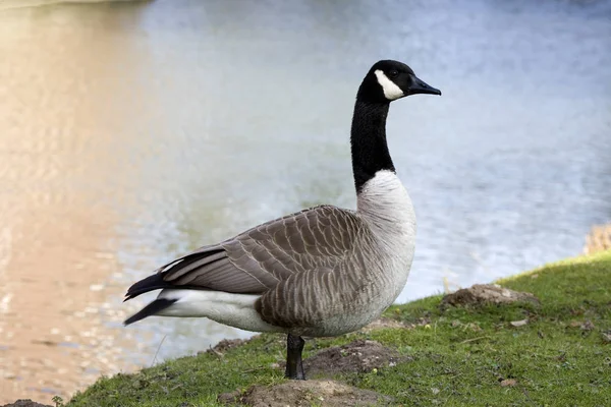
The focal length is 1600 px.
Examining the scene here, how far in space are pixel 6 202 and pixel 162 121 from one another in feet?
48.4

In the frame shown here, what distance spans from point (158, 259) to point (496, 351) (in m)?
16.0

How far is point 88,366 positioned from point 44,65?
44347mm

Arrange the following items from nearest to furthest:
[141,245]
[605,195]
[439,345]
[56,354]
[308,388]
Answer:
[308,388] < [439,345] < [56,354] < [141,245] < [605,195]

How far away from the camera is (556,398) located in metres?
11.4

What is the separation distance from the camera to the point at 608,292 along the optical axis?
19.3m

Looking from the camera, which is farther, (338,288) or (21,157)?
(21,157)

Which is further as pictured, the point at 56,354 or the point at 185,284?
the point at 56,354

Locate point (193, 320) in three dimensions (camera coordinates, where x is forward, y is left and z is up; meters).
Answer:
(27.72, 1.93, -2.01)

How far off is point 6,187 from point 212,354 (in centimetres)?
2131

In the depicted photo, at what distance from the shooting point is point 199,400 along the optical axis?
35.3 feet

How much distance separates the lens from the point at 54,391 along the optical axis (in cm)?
2094

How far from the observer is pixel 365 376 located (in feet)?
40.0

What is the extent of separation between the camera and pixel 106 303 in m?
26.6

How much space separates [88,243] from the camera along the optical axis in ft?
103

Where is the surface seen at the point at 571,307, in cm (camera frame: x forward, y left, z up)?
(1822, -302, -119)

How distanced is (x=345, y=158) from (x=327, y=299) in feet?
112

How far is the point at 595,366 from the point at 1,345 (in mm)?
12486

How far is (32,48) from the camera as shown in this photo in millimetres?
72937

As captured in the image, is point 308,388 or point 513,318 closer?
point 308,388

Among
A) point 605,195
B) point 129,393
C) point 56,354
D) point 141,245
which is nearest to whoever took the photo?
point 129,393

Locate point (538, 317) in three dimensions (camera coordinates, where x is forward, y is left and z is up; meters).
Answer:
(17.58, -2.55, -1.26)

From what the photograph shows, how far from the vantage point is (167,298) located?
10.2m
